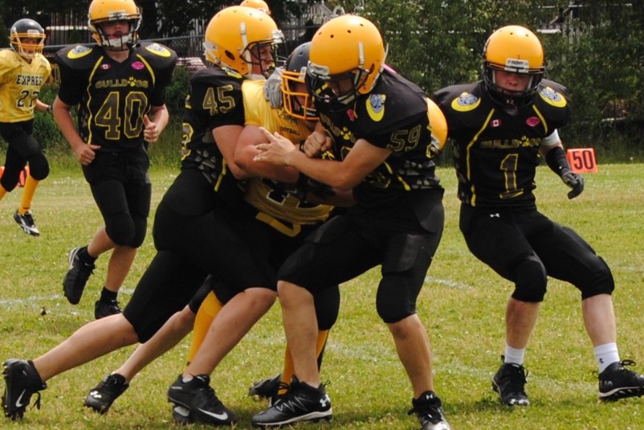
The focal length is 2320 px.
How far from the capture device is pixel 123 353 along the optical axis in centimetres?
1180

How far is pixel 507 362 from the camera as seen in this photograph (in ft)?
32.7

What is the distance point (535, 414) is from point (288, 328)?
1.08 meters

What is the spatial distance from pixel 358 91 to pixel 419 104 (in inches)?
9.3

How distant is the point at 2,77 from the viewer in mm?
21657

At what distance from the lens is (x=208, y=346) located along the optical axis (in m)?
9.24

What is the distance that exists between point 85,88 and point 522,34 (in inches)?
162

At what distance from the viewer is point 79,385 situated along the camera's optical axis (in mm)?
10487

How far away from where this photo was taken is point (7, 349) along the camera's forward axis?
39.5ft

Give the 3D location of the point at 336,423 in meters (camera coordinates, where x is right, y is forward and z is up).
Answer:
(0.06, 9.21, -0.83)

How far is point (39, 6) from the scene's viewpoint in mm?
52865

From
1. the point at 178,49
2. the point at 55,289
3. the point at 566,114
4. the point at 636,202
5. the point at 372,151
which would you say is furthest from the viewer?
the point at 178,49

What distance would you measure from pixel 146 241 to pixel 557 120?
1035cm

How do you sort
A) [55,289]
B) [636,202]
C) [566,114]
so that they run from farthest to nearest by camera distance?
[636,202], [55,289], [566,114]

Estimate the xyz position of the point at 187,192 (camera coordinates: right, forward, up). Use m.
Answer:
(-0.55, 9.48, 0.09)

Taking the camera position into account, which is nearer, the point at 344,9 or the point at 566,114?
the point at 566,114

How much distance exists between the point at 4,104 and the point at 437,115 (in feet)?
41.5

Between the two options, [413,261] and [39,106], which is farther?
[39,106]

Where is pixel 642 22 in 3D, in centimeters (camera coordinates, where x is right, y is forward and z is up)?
(703, 5078, 422)

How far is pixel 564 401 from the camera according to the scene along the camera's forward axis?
9.76 metres

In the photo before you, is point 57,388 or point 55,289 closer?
point 57,388

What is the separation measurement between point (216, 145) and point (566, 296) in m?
5.37

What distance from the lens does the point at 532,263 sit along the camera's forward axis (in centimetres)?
971
